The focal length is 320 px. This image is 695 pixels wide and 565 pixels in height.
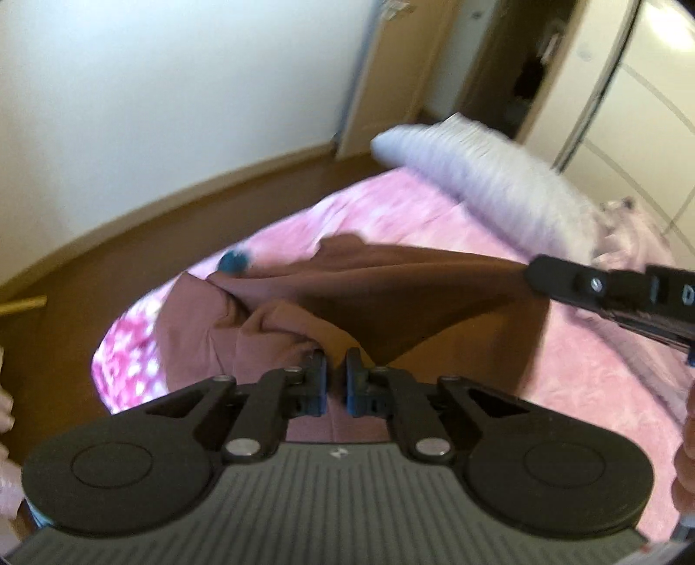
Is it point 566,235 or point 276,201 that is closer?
point 566,235

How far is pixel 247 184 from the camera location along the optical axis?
153.5cm

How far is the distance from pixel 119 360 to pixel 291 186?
1408 millimetres

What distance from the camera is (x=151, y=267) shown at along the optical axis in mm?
1080

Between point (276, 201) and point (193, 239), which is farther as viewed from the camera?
point (276, 201)

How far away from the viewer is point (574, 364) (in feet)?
1.818

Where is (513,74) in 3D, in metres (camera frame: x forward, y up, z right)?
(2.572, 2.166, 1.870)

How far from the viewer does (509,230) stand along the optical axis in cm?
73.5

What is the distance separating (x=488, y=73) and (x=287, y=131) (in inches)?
91.77

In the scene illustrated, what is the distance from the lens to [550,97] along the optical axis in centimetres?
159.3

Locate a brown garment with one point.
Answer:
(391,296)

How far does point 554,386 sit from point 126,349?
714mm

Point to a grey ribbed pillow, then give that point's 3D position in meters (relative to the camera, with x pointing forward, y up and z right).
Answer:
[478, 174], at (0.739, 0.262, 0.355)

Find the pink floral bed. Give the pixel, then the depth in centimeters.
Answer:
(587, 374), 54.5 centimeters

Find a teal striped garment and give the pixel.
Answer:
[233,261]

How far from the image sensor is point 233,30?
0.984 meters

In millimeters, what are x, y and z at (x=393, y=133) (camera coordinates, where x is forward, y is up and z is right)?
(854, 413, 158)

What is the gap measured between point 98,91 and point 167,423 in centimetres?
121.8

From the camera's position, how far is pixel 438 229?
689mm

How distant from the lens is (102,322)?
878 mm

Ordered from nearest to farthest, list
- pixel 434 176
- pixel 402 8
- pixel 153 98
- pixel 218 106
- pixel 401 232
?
pixel 401 232, pixel 434 176, pixel 153 98, pixel 218 106, pixel 402 8
